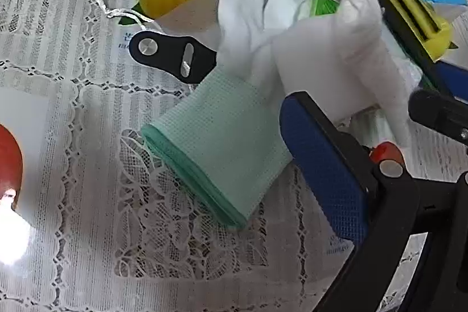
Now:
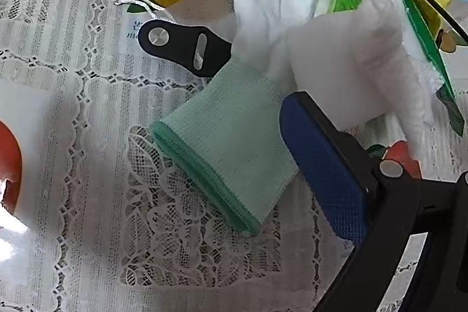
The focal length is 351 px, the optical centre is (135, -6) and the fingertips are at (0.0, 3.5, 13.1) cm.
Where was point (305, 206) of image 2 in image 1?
[291, 204]
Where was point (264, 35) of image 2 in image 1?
[246, 44]
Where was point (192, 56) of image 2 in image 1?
[179, 64]
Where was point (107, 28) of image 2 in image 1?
[100, 39]
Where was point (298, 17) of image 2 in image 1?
[280, 26]
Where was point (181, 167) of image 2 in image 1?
[171, 167]
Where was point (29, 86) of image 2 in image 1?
[28, 93]
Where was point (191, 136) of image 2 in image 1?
[179, 138]
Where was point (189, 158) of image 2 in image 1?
[177, 158]
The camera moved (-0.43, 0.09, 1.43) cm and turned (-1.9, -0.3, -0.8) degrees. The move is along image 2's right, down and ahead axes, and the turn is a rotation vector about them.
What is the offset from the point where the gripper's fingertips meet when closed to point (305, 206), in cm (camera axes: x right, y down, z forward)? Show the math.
Same point in image 1: (291, 204)
Lens distortion: too large to triangulate
Depth ~ 14.0 cm
Right of the camera ~ 8.8 cm
Down from the camera ~ 10.9 cm
From the fingertips = (right, down, depth) - fingertips = (8.8, 10.9, 14.0) - (0.0, 3.5, 13.1) = (8.8, 7.4, 0.9) cm
Is that point where the fingertips would close? no
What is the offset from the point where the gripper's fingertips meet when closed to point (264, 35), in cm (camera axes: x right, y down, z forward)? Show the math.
Same point in image 1: (246, 44)
Lens distortion: too large to triangulate
Depth ~ 16.5 cm
Right of the camera ~ 6.4 cm
Down from the camera ~ 2.0 cm
From the fingertips = (right, down, depth) - fingertips = (6.4, 2.0, 16.5) - (0.0, 3.5, 13.1) = (6.4, -1.5, 3.4) cm
Is that point where the fingertips would close? no
